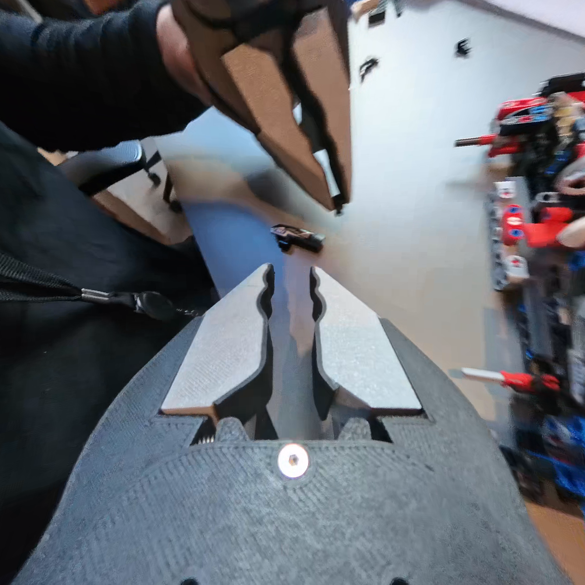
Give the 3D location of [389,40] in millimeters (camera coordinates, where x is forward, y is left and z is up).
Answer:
(279, -110, 286)

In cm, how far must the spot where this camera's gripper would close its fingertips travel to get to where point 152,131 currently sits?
24.6

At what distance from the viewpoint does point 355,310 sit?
99mm

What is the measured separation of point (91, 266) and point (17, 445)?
0.115 meters

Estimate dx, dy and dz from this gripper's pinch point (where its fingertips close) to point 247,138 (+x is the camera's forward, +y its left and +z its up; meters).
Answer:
(0.124, 0.050, 0.159)

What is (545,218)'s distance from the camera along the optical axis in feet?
0.436

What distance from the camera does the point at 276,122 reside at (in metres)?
0.142

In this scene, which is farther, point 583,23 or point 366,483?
point 583,23

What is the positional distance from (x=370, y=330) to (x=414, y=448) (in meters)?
0.040

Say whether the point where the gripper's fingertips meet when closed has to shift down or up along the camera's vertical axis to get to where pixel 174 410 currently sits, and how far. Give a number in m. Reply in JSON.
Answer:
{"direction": "down", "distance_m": 0.044}

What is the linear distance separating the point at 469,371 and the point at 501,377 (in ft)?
0.041

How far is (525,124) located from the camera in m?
0.154

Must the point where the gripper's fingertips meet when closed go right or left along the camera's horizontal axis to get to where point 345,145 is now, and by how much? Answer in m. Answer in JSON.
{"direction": "right", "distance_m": 0.034}

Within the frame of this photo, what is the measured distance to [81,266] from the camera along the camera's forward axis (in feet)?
0.588

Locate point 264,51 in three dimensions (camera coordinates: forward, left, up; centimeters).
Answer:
(14.6, 1.6, 14.3)

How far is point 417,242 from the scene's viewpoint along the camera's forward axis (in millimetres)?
172

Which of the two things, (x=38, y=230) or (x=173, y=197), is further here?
(x=173, y=197)

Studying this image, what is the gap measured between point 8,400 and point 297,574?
0.552 ft

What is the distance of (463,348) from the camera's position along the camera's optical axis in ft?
0.455

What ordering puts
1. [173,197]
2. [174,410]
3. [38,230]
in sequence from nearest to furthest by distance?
1. [174,410]
2. [38,230]
3. [173,197]

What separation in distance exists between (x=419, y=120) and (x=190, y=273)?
0.259 meters

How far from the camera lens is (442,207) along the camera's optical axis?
0.177m

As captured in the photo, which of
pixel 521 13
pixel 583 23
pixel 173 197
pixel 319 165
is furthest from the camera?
pixel 173 197

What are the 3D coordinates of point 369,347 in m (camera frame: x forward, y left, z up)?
(0.082, -0.026, -0.018)

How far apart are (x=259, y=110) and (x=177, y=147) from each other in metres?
0.226

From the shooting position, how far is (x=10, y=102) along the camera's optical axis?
0.231 metres

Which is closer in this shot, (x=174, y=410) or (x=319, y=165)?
(x=174, y=410)
